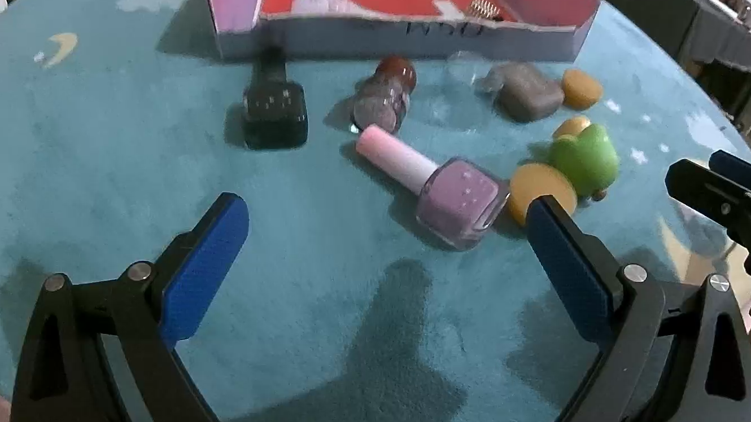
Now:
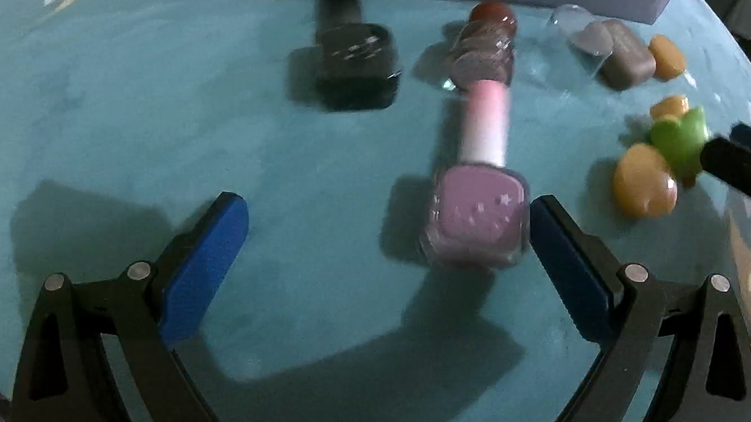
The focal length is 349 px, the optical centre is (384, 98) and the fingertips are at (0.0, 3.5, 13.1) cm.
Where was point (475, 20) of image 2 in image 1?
[376, 74]
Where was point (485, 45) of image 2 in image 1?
[379, 93]
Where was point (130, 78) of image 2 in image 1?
[105, 125]
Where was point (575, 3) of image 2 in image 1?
[463, 51]
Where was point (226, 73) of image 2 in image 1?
[179, 122]
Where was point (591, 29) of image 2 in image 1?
[491, 72]
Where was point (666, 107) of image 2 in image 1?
[564, 129]
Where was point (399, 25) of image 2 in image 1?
[318, 83]
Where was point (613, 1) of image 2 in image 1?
[528, 46]
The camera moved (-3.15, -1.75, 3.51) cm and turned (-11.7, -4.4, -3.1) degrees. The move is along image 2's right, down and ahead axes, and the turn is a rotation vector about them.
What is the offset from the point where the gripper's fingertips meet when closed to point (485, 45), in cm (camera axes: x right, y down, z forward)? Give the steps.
Match in image 1: (379, 93)
Lens distortion: small
Without the rotation = (379, 93) rotated by (11.7, 4.4, 3.1) degrees = (408, 21)
Shift in x = 408 − 485 = -77 px
Pixels from centre = 408 − 384 = 24 px
Depth = (focal length × move right − pixels from centre × move ahead) / shift = (349 × (-3.15) − 24 × 3.51) / (-77) = (-1099.35 − 84.24) / (-77) = -1183.59 / (-77) = 15.4 cm
Right of the camera ≈ 4.6 cm
Down from the camera ≈ -2.4 cm
From the fingertips = (right, down, depth) − fingertips = (4.6, -2.4, 15.4) − (0.0, 3.5, 13.1) = (4.6, -5.9, 2.3) cm
Would closing now pinch that exact spot? no
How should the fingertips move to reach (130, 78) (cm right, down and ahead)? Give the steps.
Match in image 1: (105, 125)
Lens distortion: too large to triangulate
Estimated depth ≈ 13.8 cm
Right of the camera ≈ -12.5 cm
Down from the camera ≈ -1.0 cm
From the fingertips = (right, down, depth) − fingertips = (-12.5, -1.0, 13.8) − (0.0, 3.5, 13.1) = (-12.5, -4.5, 0.7) cm
Would closing now pinch that exact spot? no
